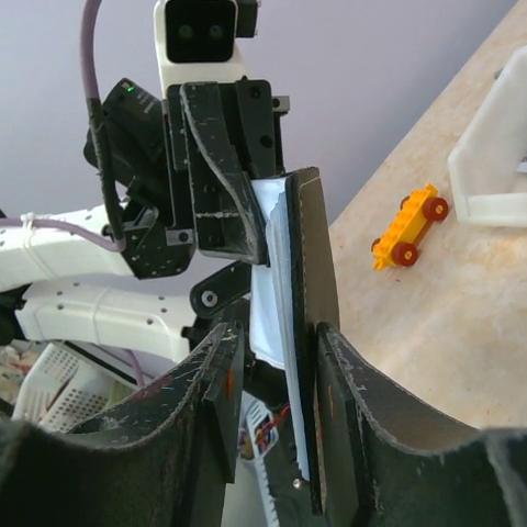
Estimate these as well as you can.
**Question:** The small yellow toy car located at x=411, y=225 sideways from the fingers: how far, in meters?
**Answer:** Right by 0.145 meters

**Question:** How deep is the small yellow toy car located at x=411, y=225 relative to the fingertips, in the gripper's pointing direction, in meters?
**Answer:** About 0.307 meters

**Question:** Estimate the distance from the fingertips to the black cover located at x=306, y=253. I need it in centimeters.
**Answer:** About 2.7 centimeters

